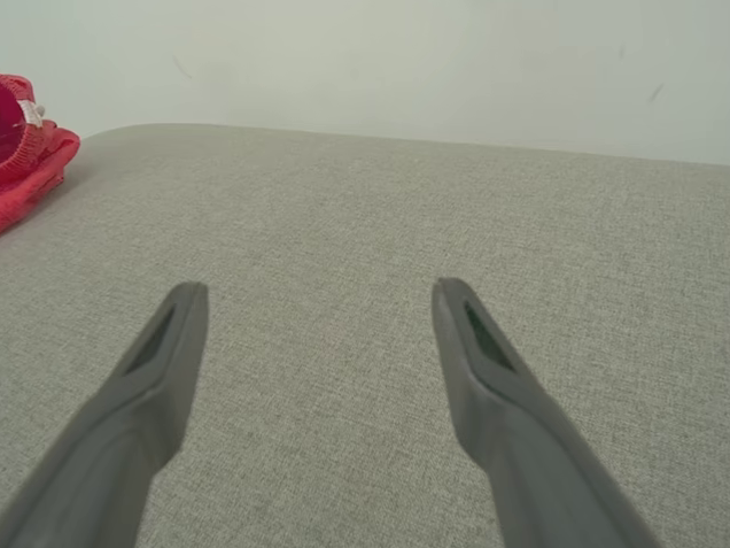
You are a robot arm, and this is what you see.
What is the distance between the camera and the surface at <17, 114>?
(A) 111 mm (B) 58 mm (C) 406 mm (D) 212 mm
(C) 406 mm

Please report the distance between the lens and the surface at <504, 53>.
(A) 952 mm (B) 190 mm (C) 325 mm (D) 556 mm
(D) 556 mm

the camera and the surface at <16, 388> more than 100 mm apart?
(A) No (B) Yes
(B) Yes

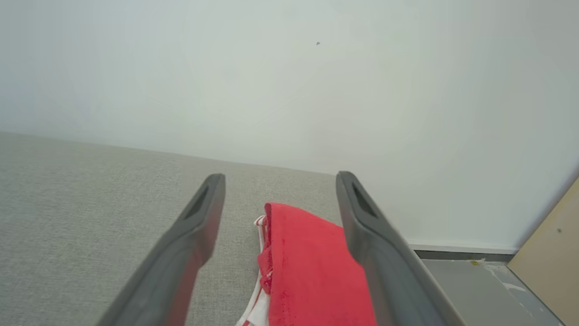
What is the distance between the camera and the surface at <400, 155>?
(A) 656 mm (B) 397 mm
(A) 656 mm

Please report the distance between the lens and the surface at <112, 26>.
(A) 733 mm (B) 459 mm (C) 1172 mm
(B) 459 mm

the camera and the surface at <371, 179> more than 400 mm apart?
(A) No (B) Yes
(B) Yes

